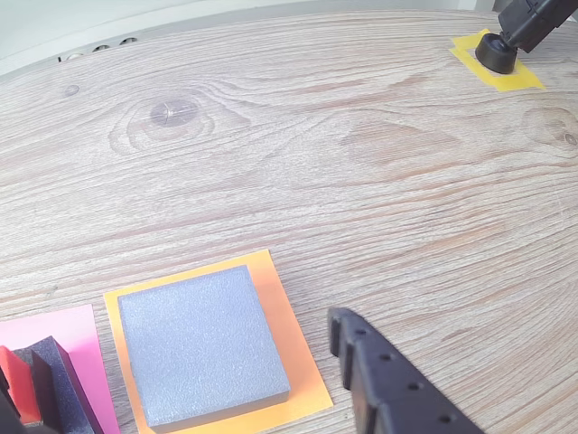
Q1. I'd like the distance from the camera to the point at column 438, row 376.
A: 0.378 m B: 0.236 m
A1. B

